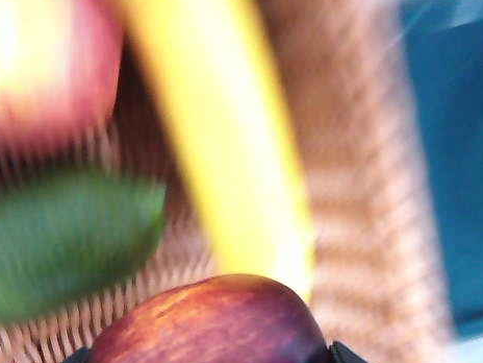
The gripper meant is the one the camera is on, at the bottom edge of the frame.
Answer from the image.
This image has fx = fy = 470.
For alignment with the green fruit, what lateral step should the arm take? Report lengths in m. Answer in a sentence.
The side-to-side move that centers the gripper on the green fruit is 0.055 m left.
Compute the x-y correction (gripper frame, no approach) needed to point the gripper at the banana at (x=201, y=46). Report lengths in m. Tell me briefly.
It's 0.005 m left and 0.077 m up.
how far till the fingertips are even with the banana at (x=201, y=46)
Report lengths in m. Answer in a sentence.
In the pointing direction, the distance still to close between the jaws and the banana is 0.065 m.
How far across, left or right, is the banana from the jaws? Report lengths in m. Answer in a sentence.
Laterally, the banana lies away from the gripper tips by 0.005 m left.
